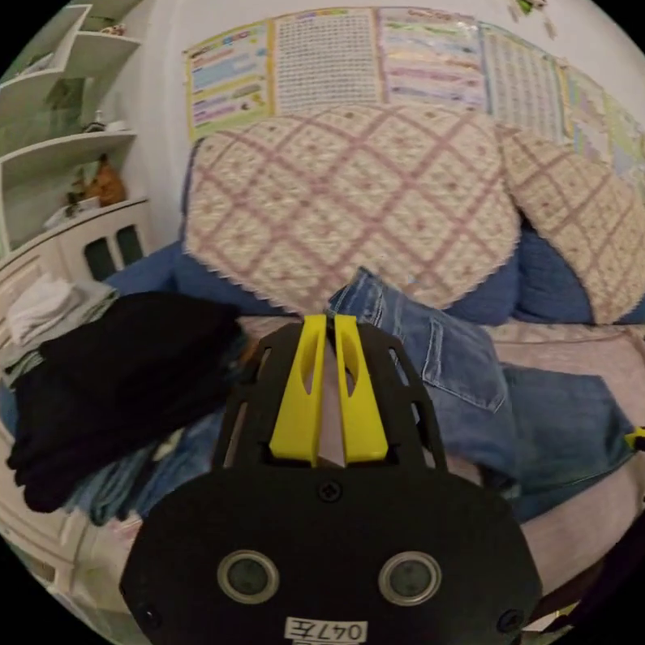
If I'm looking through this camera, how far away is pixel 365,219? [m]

Approx. 0.594 m.

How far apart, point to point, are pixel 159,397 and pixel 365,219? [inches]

Approx. 24.4 in.

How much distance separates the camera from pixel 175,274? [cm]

Approx. 75.6 cm.

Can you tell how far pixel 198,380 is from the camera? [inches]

Approx. 13.2 in.

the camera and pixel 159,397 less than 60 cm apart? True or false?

True.

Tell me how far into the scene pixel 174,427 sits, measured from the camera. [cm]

Approx. 29.1 cm.

